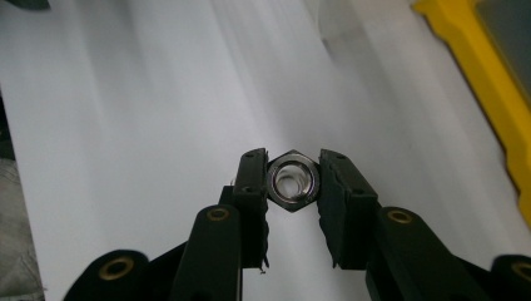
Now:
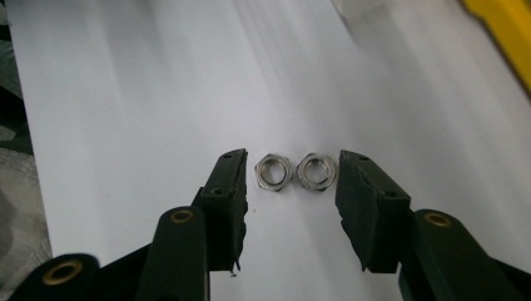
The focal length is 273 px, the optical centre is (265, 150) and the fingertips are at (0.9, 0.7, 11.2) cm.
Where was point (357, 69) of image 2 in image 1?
[334, 87]
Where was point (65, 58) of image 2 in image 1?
[45, 69]
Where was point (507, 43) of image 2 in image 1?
[467, 67]
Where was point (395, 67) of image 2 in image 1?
[368, 85]
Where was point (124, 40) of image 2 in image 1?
[105, 51]
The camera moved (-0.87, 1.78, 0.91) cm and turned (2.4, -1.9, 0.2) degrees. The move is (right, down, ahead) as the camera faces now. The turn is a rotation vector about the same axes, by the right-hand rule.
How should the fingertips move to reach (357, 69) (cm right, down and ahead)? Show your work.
In image 1: (334, 87)
Lens distortion: small
With the camera's turn undone = (334, 87) rotated by (-2.4, 1.9, -0.2) degrees = (343, 98)
Parallax in y = 98 − 69 = 29 px
Pixels from centre = 98 − 150 = -52 px
Depth = (focal length × move down − pixels from centre × move ahead) / parallax = (273 × 1.78 − (-52) × 0.91) / 29 = (485.94 − (-47.32)) / 29 = 533.26 / 29 = 18.4 cm
Right of the camera = (x − centre x) × depth / focal length = (357 − 265) × 18.4 / 273 = 6.2 cm
Down from the camera = (y − centre y) × depth / focal length = (69 − 150) × 18.4 / 273 = -5.5 cm
Offset = (right, down, depth) − fingertips = (6.2, -5.5, 18.4) − (0.9, 0.7, 11.2) = (5.3, -6.2, 7.2) cm
Between the fingers? no
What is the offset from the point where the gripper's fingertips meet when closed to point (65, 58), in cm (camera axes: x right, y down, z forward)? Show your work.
In image 1: (45, 69)
Lens distortion: small
With the camera's turn undone = (45, 69) rotated by (-2.4, 1.9, -0.2) degrees = (62, 84)
Parallax in y = 84 − 58 = 26 px
Pixels from centre = 84 − 150 = -66 px
Depth = (focal length × move down − pixels from centre × move ahead) / parallax = (273 × 1.78 − (-66) × 0.91) / 26 = (485.94 − (-60.06)) / 26 = 546 / 26 = 21.0 cm
Right of the camera = (x − centre x) × depth / focal length = (65 − 265) × 21.0 / 273 = -15.4 cm
Down from the camera = (y − centre y) × depth / focal length = (58 − 150) × 21.0 / 273 = -7.1 cm
Offset = (right, down, depth) − fingertips = (-15.4, -7.1, 21.0) − (0.9, 0.7, 11.2) = (-16.3, -7.8, 9.8) cm
Between the fingers? no
